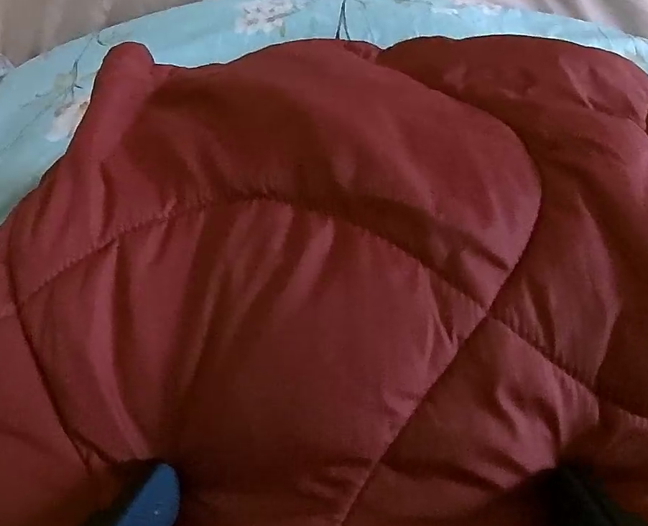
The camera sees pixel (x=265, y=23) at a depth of 14.2 in.
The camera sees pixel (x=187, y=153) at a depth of 5.2 in.
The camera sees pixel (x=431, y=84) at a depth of 6.5 in.
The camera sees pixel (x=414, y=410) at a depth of 3.7 in.
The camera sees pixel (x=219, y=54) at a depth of 13.7 in.
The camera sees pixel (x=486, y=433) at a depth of 3.5 in.
